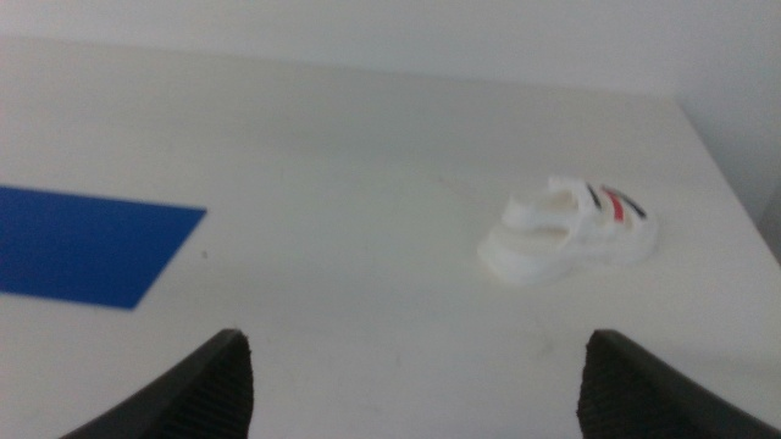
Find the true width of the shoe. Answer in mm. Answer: ~62 mm
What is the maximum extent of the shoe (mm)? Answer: ~115 mm
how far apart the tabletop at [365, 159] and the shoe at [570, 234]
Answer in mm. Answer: ~197 mm
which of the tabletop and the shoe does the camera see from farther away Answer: the tabletop
